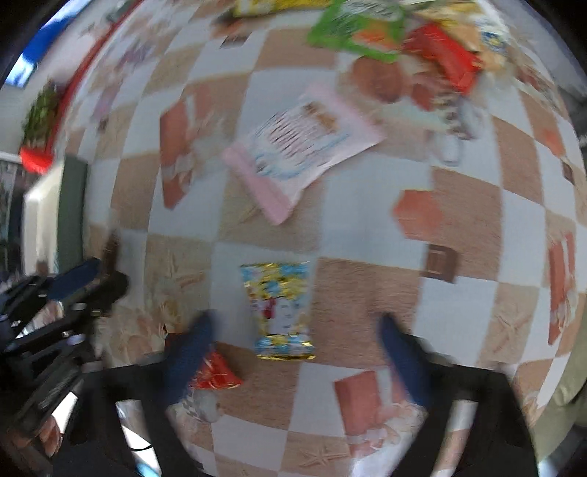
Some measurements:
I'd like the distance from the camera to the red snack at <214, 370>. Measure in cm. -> 11.9cm
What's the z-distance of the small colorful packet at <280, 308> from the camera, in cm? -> 13.1cm
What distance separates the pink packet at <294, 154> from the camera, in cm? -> 11.2cm
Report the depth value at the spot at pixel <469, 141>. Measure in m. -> 0.109m
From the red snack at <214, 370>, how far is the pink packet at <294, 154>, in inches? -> 5.3in
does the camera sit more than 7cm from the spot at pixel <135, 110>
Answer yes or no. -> yes
